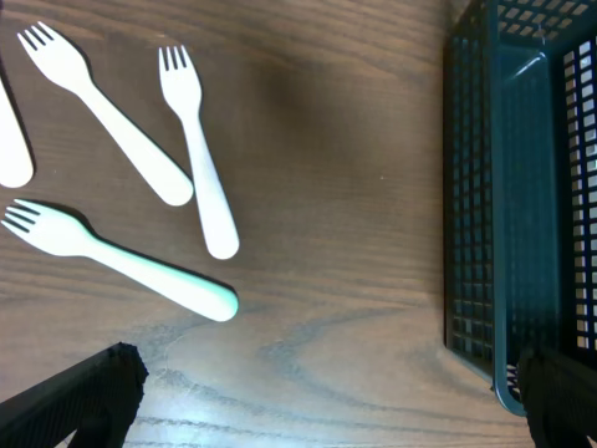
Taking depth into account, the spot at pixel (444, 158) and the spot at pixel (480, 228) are 3 in apart.
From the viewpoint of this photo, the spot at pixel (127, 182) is 11 in away.
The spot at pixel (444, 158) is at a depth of 12 in.
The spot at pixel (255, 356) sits 11 in from the camera.
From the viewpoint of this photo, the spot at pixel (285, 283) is 11 in away.
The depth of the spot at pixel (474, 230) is 10 in.
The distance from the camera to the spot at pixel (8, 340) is 10 in.
